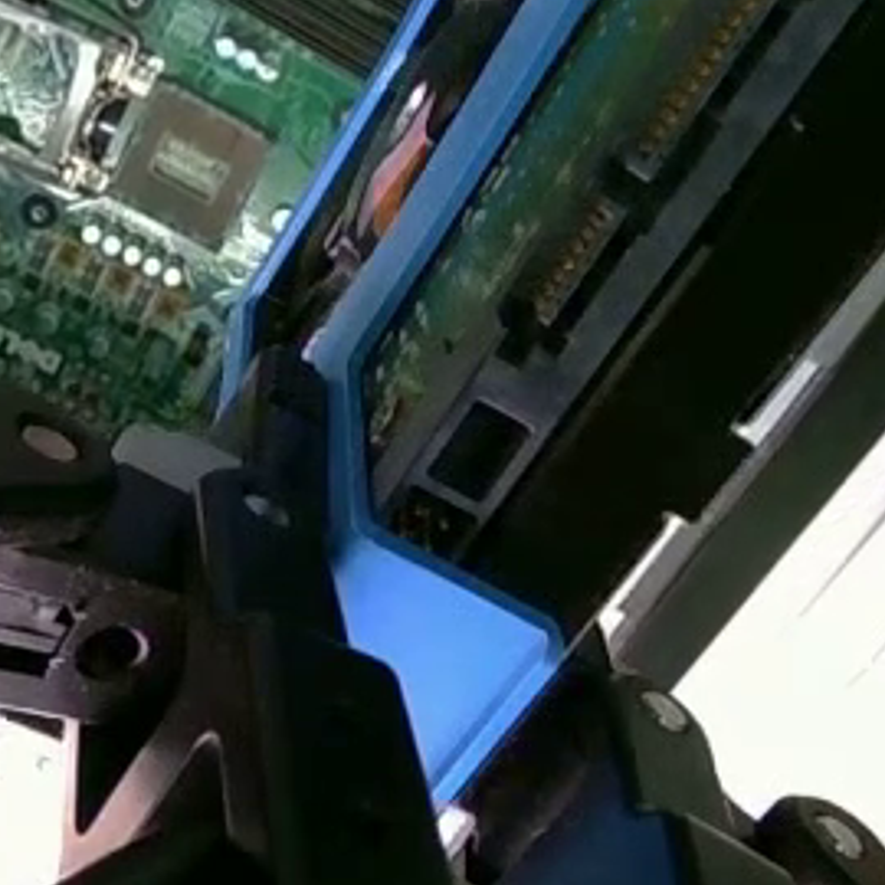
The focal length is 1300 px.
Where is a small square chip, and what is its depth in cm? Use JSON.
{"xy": [195, 162], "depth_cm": 41.8}
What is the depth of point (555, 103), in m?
0.134
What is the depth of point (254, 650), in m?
0.094
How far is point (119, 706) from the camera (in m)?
0.111
